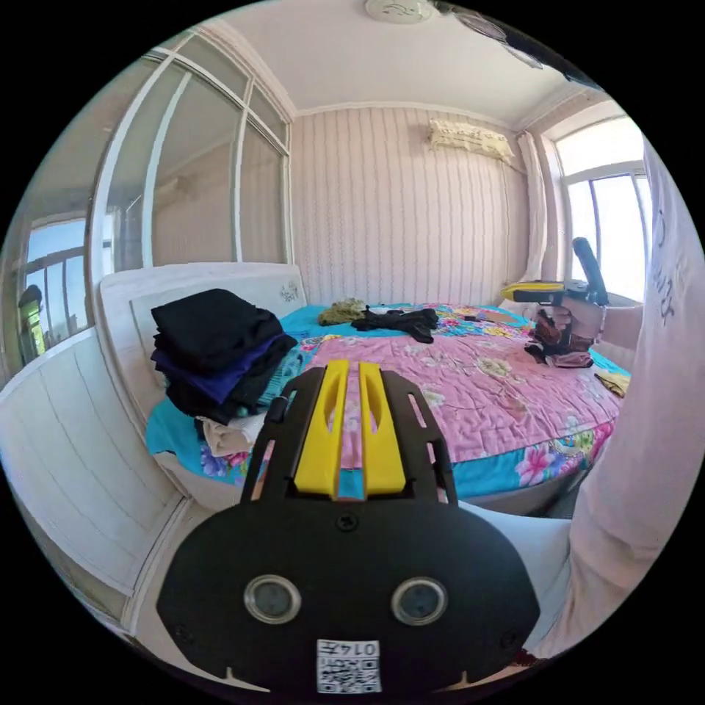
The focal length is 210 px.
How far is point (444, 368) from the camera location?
0.83m

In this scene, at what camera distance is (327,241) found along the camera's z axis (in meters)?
2.12

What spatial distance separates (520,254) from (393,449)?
3062 millimetres

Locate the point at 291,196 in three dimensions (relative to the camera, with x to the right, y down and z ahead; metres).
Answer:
(-0.771, -1.955, 1.947)

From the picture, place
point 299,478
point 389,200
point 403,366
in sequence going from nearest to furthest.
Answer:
1. point 299,478
2. point 403,366
3. point 389,200

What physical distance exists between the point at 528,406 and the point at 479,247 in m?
2.24

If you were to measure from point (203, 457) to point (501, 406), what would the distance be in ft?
3.00

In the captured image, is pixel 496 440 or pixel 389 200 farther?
pixel 389 200

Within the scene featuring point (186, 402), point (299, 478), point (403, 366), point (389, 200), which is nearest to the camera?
point (299, 478)

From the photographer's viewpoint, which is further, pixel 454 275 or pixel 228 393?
pixel 454 275

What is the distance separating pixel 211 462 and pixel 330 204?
100.32 inches

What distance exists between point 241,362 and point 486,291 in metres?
2.66

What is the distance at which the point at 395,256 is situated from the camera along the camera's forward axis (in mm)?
2129

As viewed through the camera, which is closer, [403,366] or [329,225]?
[403,366]

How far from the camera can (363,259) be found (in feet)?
7.12

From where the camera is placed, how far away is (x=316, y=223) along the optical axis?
204.9cm

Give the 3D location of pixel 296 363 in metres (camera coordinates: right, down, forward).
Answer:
(-0.178, 0.009, 0.598)

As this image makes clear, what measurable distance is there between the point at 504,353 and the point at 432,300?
4.989ft

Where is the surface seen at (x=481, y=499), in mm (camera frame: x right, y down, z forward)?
(298, 332, 373)

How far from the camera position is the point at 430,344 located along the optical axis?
3.533 ft

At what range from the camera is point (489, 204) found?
1.74 m

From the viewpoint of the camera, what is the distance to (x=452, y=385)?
0.70 meters

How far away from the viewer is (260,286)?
4.651ft
